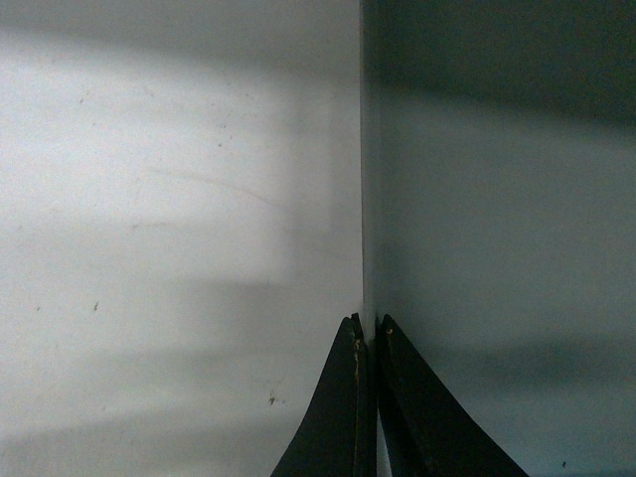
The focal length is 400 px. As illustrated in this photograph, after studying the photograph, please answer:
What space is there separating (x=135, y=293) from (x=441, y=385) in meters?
0.07

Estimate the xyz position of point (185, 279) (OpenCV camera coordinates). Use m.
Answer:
(-0.033, 0.007, 0.098)

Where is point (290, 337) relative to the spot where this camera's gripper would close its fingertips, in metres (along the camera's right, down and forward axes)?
(-0.017, 0.000, 0.001)

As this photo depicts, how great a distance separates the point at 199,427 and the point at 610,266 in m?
0.12

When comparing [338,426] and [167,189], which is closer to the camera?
[338,426]

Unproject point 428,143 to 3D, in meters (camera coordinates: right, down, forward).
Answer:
(0.028, -0.028, 0.105)

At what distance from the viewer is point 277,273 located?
10.3cm

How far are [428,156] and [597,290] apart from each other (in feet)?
0.22

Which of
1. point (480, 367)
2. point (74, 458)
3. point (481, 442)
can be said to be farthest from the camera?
point (480, 367)

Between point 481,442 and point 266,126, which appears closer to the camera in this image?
point 481,442

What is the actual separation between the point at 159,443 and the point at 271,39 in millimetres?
107

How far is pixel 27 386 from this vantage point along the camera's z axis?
8.9 centimetres

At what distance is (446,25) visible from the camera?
113 mm

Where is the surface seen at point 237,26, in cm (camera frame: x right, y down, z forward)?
(-2.3, -6.0, 10.8)

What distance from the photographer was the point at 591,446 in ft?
0.37

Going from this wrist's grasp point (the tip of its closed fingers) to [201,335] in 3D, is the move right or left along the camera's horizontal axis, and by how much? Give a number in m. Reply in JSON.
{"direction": "left", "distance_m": 0.038}

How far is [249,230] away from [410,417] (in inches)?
2.30

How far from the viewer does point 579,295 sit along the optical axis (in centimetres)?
11.4

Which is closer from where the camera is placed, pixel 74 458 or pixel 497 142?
pixel 74 458

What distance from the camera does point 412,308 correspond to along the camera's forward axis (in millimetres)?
105

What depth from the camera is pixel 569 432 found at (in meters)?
0.11

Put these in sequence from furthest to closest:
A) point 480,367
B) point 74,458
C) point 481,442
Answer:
point 480,367, point 74,458, point 481,442

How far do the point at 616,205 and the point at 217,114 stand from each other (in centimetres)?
12.3

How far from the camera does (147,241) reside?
0.317 feet

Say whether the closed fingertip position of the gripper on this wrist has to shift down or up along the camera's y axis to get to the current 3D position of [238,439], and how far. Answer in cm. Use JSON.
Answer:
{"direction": "down", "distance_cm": 2.4}

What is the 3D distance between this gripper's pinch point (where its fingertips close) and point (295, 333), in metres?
0.02

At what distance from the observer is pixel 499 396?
0.363 ft
